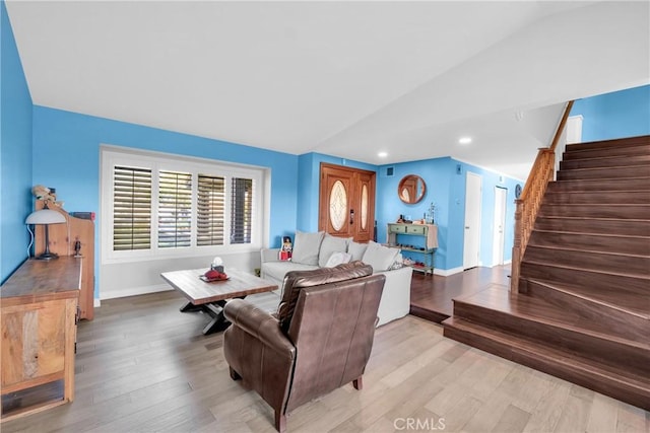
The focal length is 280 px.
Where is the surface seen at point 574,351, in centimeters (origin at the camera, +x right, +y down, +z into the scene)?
(215, 117, 246)

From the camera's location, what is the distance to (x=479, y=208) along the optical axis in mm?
6410

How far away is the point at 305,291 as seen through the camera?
1.57 meters

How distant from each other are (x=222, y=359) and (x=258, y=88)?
288 cm

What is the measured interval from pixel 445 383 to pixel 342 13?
3.15 metres

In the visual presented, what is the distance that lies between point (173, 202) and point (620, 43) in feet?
17.9

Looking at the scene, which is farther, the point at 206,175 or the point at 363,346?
the point at 206,175

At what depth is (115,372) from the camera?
7.25 feet

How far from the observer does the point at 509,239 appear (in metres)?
7.69

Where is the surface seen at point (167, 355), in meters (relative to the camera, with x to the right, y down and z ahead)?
(-1.38, 1.22, 2.49)

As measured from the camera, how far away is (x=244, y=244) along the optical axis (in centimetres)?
521

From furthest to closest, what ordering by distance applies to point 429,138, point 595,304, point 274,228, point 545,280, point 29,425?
1. point 274,228
2. point 429,138
3. point 545,280
4. point 595,304
5. point 29,425

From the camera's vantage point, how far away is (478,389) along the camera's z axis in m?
2.12

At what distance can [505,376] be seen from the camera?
2.32m

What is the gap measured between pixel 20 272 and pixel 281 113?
3.10m

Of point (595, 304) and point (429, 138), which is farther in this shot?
point (429, 138)

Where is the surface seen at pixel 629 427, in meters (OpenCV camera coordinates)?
(1.91, 1.33, 1.79)

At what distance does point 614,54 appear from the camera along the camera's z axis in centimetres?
251

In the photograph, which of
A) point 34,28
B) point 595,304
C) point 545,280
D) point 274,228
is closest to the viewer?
point 34,28

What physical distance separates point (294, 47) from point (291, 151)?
272 cm

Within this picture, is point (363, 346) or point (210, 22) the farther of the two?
point (210, 22)

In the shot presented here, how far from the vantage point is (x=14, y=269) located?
7.63ft

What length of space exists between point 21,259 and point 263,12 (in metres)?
3.07
